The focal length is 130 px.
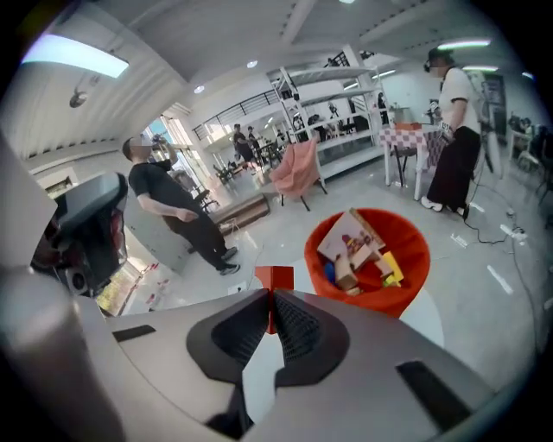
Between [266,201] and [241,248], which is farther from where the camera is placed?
[266,201]

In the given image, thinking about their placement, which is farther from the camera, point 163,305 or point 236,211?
point 236,211

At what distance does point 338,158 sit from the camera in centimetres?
244.3

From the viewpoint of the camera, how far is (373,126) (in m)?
2.02

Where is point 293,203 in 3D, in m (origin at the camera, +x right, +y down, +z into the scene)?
(0.313, -0.335, 2.117)

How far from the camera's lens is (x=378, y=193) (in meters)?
1.43

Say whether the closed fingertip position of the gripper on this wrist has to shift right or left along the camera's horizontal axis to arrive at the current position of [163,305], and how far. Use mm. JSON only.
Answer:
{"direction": "left", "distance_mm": 1593}

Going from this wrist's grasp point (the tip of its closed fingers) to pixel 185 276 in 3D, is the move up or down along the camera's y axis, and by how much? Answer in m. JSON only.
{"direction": "down", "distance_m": 0.780}

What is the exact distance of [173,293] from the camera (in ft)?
5.00

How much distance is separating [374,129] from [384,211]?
339.8cm

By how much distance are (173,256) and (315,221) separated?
2258 millimetres

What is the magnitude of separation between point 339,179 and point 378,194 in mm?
864

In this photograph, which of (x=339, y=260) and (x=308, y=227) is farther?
(x=308, y=227)

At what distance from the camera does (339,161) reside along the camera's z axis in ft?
7.51

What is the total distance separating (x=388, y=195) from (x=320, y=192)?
0.99 metres

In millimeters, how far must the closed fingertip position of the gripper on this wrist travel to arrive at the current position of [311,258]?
99

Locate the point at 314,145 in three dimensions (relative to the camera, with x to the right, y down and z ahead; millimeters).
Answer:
(537, -1059, 1568)

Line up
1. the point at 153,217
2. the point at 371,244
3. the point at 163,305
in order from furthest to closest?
the point at 153,217, the point at 163,305, the point at 371,244

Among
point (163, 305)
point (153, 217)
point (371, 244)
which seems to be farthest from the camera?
point (153, 217)

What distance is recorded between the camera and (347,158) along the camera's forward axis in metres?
2.25

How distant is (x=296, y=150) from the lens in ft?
6.18

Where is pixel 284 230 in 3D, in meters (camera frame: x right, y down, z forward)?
(0.134, 0.085, 1.687)

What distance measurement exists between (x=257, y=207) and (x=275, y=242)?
0.95 meters

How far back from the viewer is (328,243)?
0.24 m

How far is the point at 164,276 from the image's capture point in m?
1.45

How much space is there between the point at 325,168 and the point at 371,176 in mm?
818

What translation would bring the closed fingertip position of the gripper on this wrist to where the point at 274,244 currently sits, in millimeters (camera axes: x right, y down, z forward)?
(6, 203, 1448)
